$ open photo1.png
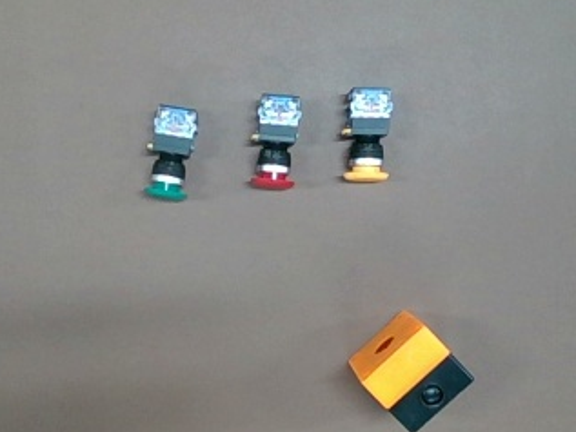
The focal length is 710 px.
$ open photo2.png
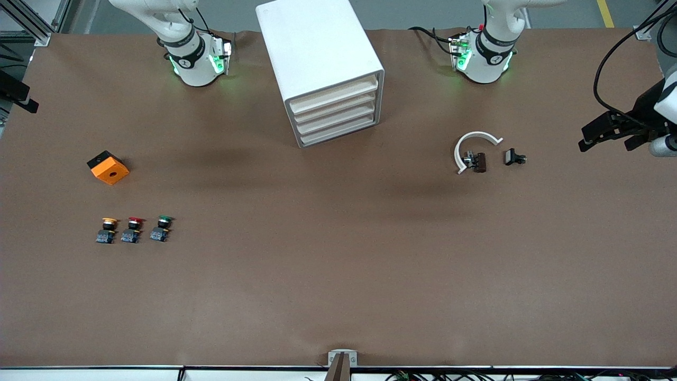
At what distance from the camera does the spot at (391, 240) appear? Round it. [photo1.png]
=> Approximately 0.66 meters
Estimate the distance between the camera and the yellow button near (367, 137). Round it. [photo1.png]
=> Approximately 0.64 meters
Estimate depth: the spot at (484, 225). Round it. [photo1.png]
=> Approximately 0.66 meters
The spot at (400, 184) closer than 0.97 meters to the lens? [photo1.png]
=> Yes
